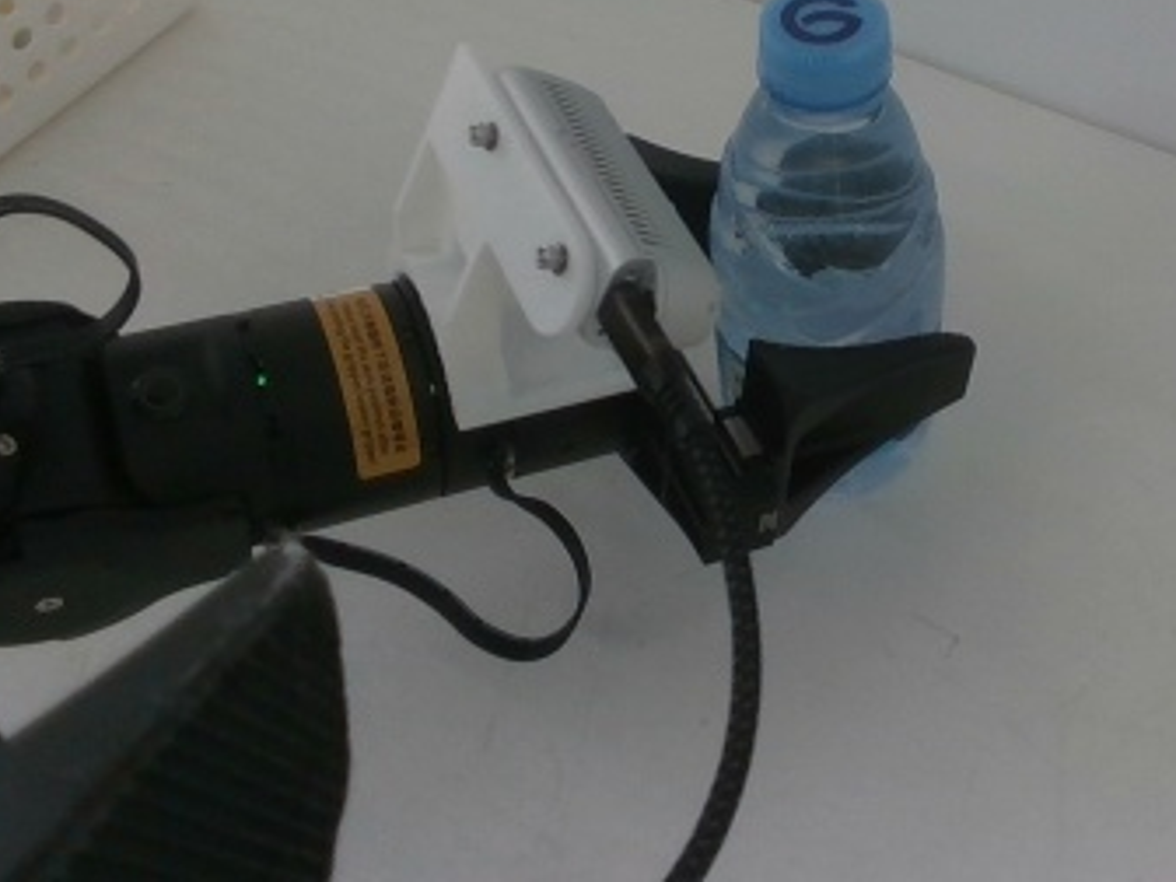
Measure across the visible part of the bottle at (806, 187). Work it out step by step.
Actual span ~ 5.4 cm
Edge pixels: (718, 194), (931, 179)
Apparent span = sqrt((931 - 718)**2 + (194 - 179)**2) = 214 px
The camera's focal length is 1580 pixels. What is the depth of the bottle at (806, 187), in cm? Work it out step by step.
Distance = focal length * actual span / apparent span = 1580 * 5.4 / 214 = 39.9 cm
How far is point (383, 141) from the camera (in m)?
0.591
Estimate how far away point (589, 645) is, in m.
0.450
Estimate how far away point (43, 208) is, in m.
0.555
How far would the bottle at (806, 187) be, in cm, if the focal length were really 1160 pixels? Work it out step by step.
Distance = focal length * actual span / apparent span = 1160 * 5.4 / 214 = 29.3 cm
